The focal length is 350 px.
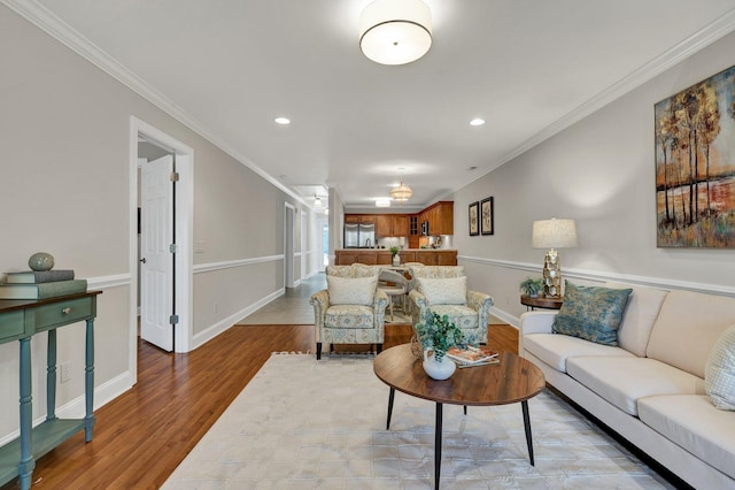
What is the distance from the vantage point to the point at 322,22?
2064mm

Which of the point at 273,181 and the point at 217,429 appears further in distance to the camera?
the point at 273,181

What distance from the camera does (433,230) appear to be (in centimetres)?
897

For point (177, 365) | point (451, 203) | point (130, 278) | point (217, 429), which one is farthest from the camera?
point (451, 203)

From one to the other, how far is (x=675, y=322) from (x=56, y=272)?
3691 mm

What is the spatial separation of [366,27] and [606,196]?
2.62 m

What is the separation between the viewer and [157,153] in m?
5.02

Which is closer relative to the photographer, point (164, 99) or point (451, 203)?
point (164, 99)

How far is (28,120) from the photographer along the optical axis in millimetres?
1978

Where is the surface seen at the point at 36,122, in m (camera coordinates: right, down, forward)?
(-1.93, -0.71, 2.02)

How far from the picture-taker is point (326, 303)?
12.1 feet

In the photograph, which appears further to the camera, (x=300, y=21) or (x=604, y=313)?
(x=604, y=313)

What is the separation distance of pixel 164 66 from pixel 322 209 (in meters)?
10.5

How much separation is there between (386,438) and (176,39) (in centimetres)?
285

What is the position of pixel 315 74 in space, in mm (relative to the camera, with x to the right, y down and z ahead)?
(-405, -1321, 2684)

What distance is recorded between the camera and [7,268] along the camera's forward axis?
1868mm

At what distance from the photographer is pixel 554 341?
2666 millimetres

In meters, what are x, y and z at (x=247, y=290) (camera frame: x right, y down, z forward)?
(-1.96, 0.74, 5.67)

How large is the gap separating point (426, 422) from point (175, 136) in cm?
343

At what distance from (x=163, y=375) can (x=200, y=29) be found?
281 cm

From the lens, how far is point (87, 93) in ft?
7.84

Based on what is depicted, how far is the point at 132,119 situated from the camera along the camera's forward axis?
2824 millimetres

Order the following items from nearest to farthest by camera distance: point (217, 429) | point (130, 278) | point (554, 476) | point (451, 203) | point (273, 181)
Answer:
point (554, 476) < point (217, 429) < point (130, 278) < point (273, 181) < point (451, 203)
